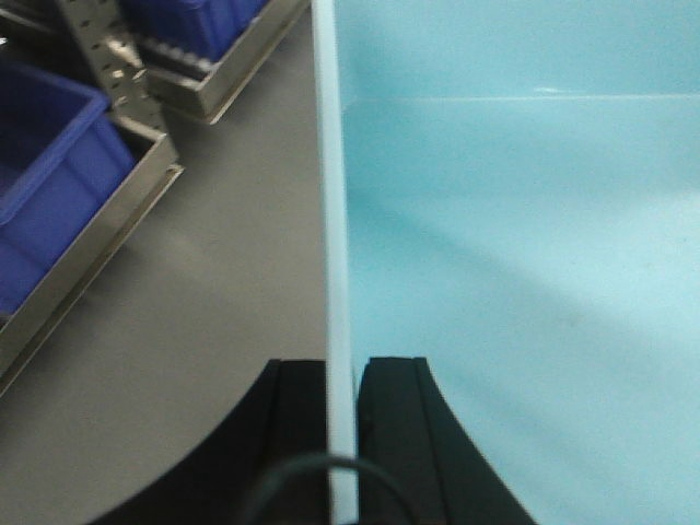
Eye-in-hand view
**Question:** Need depth of the large pale sky-blue plastic tub at (x=513, y=275) from the camera. I need it in cm. A rough figure will do.
**Answer:** ~19 cm.

**Question:** The spot at (x=684, y=136) is further than the spot at (x=527, y=447) by how much? I need it in cm. A rough figure will do.
**Answer:** ~4 cm.

**Question:** distance from the spot at (x=684, y=136) to the large pale sky-blue plastic tub at (x=513, y=275)? I need it in cm. A rough figure will do.
**Answer:** ~9 cm.

